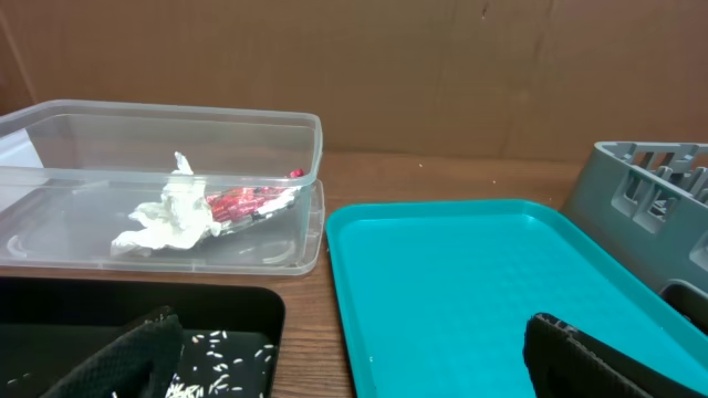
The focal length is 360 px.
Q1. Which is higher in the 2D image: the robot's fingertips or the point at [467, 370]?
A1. The robot's fingertips

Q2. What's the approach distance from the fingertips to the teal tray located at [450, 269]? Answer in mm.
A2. 230 mm

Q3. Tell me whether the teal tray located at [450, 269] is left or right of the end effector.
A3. Right

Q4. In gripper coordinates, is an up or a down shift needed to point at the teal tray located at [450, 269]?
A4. Down

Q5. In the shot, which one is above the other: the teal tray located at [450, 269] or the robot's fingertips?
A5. The teal tray located at [450, 269]

